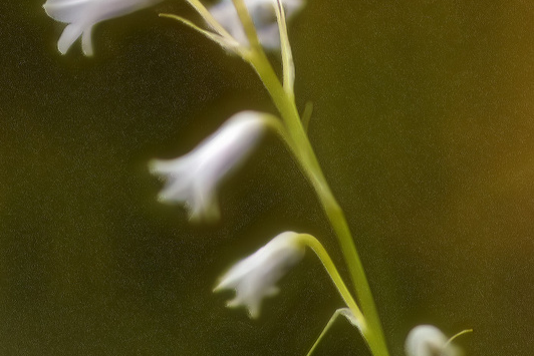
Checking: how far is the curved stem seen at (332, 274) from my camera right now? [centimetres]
~16.2 cm

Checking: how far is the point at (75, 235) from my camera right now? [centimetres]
~18.3 cm

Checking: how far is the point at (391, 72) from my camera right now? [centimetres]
~17.4 cm

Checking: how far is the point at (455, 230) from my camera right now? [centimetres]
~17.1 cm

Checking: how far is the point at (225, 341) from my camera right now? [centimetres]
~17.8 cm

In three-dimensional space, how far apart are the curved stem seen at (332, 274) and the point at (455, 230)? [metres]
~0.020 m

